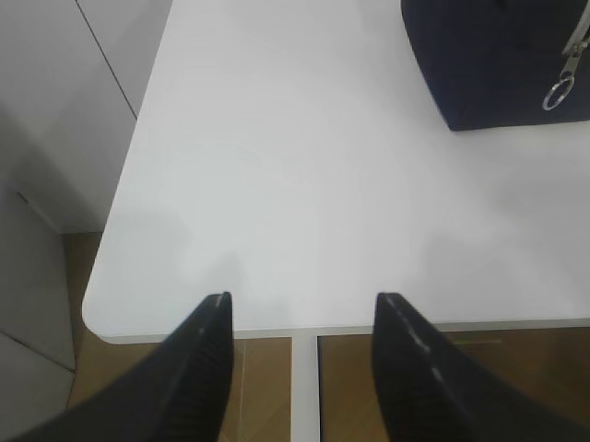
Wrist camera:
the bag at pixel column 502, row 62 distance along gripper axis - 24.0cm
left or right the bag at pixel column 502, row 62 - Right
